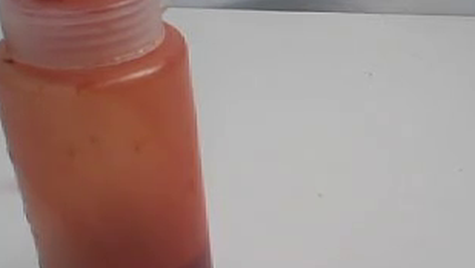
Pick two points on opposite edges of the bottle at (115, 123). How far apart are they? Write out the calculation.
Actual span ≈ 6.7 cm
Edges: (10, 153), (194, 102)
Span in pixels = √((194 - 10)² + (153 - 102)²) = 191 px
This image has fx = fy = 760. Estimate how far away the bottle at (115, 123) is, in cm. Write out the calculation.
Depth = focal length · actual span / span in pixels = 760 · 6.7 / 191 = 26.7 cm
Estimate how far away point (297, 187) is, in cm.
46.4
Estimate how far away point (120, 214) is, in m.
0.28
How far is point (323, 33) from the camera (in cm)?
67.1
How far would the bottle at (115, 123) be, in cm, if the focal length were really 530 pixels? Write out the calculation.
Depth = focal length · actual span / span in pixels = 530 · 6.7 / 191 = 18.6 cm
